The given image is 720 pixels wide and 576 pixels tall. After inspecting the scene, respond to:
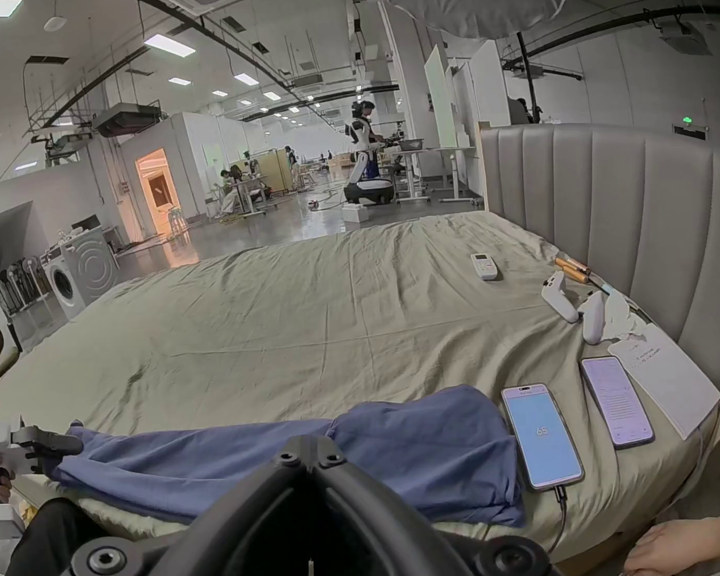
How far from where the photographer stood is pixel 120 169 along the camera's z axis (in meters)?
5.559

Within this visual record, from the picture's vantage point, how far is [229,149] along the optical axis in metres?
6.669

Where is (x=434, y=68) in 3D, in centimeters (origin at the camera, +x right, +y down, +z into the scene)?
(118.7, -311.3, 343.3)

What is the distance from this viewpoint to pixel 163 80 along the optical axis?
201.32 inches

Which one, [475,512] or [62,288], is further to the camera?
[62,288]

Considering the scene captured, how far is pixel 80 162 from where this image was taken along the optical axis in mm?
4730

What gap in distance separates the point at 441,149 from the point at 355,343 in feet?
12.492

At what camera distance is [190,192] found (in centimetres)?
623.8

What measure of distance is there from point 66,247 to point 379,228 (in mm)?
2734

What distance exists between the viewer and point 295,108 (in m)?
6.578

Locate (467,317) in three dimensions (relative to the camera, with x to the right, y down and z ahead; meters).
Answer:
(0.202, 0.052, 0.531)

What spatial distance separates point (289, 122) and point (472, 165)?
5110mm

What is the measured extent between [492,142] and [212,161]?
7383mm

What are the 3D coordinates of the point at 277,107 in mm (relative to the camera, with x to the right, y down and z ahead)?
(-1925, -4706, 6528)

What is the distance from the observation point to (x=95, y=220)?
522.4cm

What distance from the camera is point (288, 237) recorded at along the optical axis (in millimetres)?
3481

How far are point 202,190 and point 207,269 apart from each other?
6.501 metres

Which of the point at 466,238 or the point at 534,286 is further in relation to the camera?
the point at 466,238

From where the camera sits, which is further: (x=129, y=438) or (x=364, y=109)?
(x=364, y=109)

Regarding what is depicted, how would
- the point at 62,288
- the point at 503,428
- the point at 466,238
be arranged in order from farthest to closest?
the point at 62,288 → the point at 466,238 → the point at 503,428

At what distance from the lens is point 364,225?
10.680 feet

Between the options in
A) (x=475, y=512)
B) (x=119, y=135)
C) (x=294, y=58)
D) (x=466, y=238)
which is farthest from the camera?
(x=294, y=58)

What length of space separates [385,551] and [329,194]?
6025 millimetres
